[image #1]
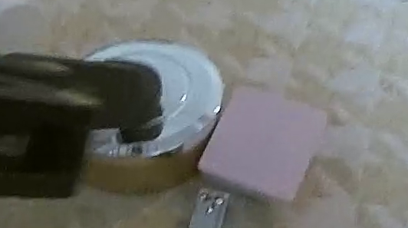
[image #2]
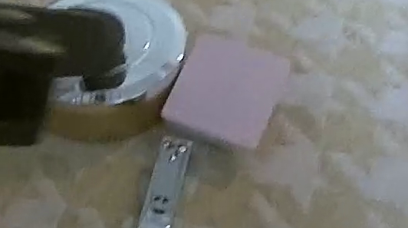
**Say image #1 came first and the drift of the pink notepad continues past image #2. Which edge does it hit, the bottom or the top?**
the top

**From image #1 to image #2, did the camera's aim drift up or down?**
down

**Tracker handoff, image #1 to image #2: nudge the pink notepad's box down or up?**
up

